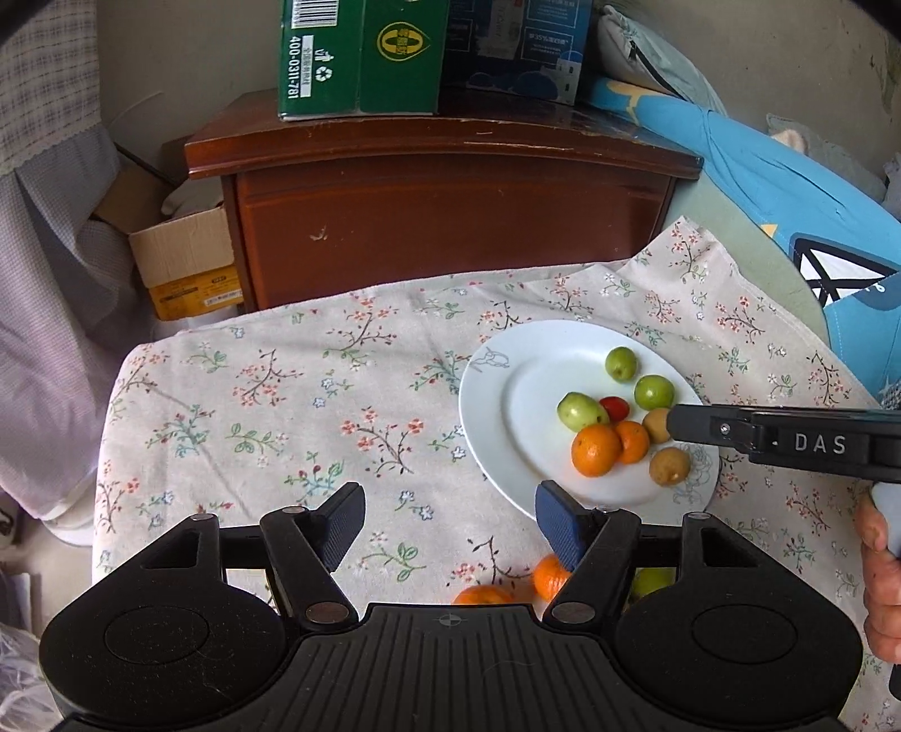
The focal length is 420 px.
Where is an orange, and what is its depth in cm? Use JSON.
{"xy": [596, 451], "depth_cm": 24.8}
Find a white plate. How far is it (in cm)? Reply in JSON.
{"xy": [514, 382], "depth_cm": 31.4}
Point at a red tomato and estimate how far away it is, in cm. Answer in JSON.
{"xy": [618, 407], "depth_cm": 28.9}
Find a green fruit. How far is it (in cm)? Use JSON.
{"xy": [577, 410], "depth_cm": 27.6}
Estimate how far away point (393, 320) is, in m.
0.350
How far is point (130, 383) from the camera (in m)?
0.270
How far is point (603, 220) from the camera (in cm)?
40.2
